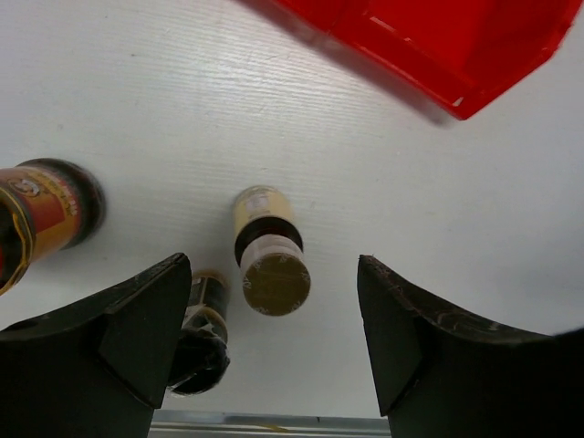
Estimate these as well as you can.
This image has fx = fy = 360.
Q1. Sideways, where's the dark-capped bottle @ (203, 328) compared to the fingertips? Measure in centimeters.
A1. Left by 4.1 centimeters.

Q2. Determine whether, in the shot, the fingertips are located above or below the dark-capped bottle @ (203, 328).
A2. Above.

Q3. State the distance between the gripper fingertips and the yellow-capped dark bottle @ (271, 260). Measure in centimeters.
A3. 0.7 centimeters.

